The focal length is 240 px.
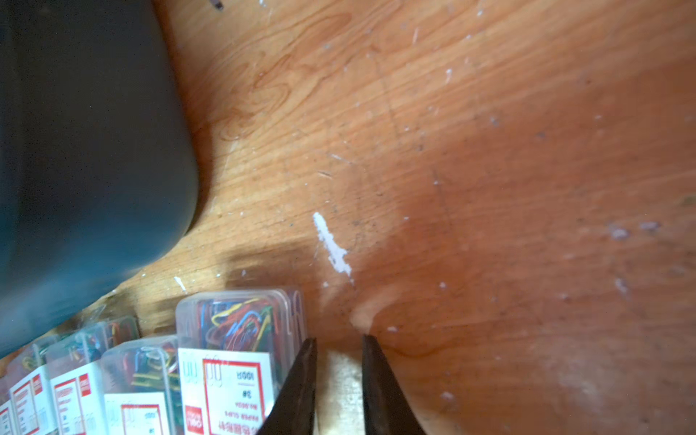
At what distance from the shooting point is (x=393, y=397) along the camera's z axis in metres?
0.067

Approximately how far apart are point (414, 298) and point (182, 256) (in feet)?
0.422

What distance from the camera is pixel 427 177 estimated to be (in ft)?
0.296

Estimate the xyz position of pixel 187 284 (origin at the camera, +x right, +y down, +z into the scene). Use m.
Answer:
(-0.087, 0.038, 0.139)

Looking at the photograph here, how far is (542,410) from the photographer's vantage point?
7.7cm

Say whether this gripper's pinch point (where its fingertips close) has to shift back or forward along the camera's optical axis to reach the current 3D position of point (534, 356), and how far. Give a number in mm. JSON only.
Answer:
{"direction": "back", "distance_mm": 17}

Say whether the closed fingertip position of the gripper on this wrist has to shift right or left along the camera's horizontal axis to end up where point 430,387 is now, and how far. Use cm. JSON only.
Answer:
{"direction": "right", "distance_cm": 3.3}

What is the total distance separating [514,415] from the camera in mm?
80

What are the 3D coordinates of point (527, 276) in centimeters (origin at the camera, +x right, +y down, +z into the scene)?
(6.1, 1.9, 7.9)

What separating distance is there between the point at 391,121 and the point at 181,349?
127 mm

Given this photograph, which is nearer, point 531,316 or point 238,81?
point 531,316

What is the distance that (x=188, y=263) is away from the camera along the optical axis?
13.9 centimetres

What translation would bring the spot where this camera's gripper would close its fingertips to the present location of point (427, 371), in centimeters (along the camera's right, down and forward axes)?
(3.1, 0.4, -0.5)

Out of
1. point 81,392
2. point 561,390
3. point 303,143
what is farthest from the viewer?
point 81,392

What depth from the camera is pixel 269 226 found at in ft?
0.386

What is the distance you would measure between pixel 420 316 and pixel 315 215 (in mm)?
57

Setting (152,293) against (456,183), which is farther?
(152,293)

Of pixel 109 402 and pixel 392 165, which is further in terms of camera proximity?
pixel 109 402

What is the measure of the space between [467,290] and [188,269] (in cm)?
14.1

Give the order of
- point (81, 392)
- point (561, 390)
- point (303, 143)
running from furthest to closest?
point (81, 392), point (303, 143), point (561, 390)

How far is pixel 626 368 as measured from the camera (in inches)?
2.75

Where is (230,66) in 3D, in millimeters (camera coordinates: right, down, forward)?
(-57, -71, 127)

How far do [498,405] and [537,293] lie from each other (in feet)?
0.124

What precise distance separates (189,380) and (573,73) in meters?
0.174

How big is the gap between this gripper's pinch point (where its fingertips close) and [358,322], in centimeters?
1.2

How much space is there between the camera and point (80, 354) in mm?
138

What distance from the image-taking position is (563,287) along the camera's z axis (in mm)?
75
